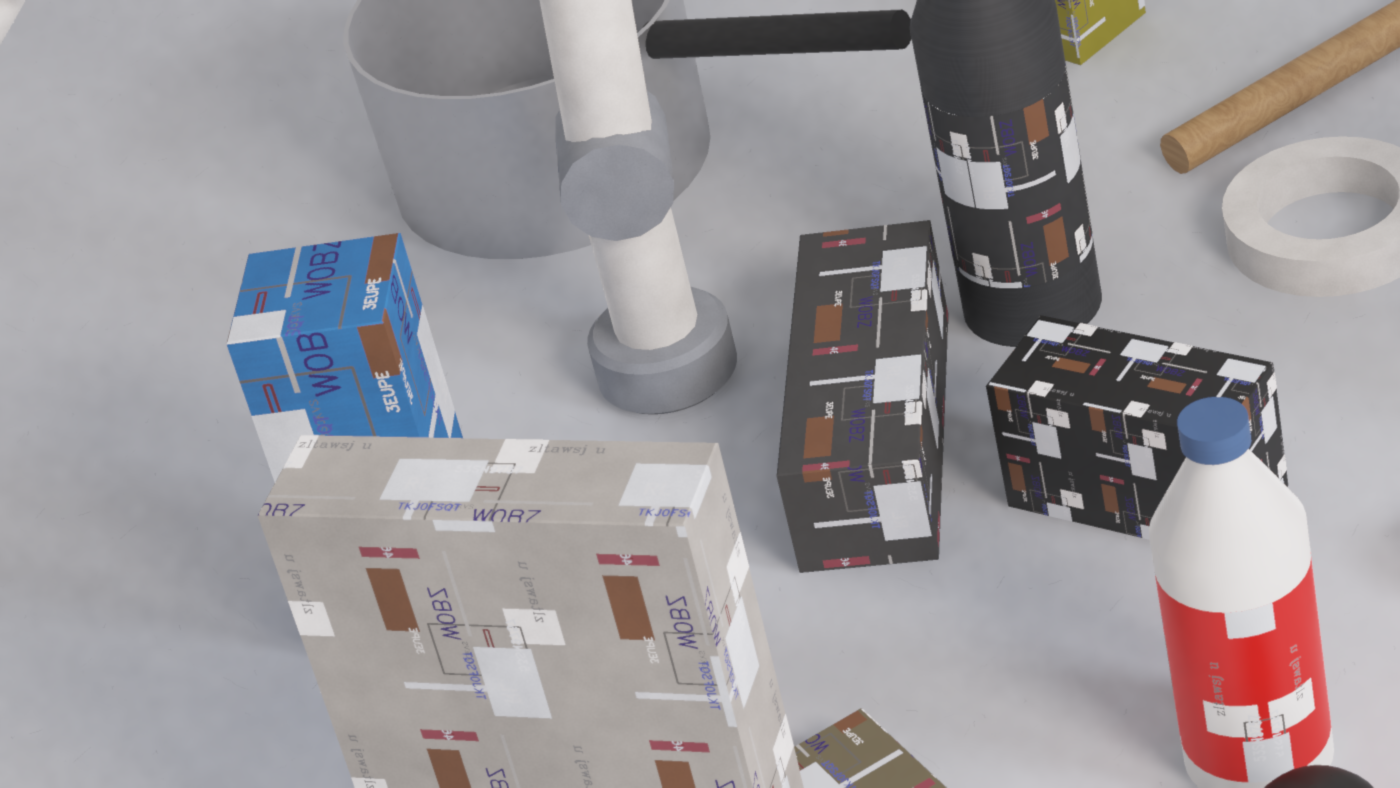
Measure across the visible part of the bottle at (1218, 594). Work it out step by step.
True span ≈ 6.7 cm
Edge pixels: (1159, 603), (1313, 581)
Apparent span = √((1313 - 1159)² + (603 - 581)²) = 156 px
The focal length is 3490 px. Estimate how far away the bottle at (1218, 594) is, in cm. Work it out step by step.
Depth = focal length · true span / apparent span = 3490 · 6.7 / 156 = 149.9 cm
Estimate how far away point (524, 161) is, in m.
1.99
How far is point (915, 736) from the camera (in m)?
1.66
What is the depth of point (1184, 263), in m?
1.91
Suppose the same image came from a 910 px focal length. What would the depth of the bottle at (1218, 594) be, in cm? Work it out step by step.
Depth = focal length · true span / apparent span = 910 · 6.7 / 156 = 39.1 cm
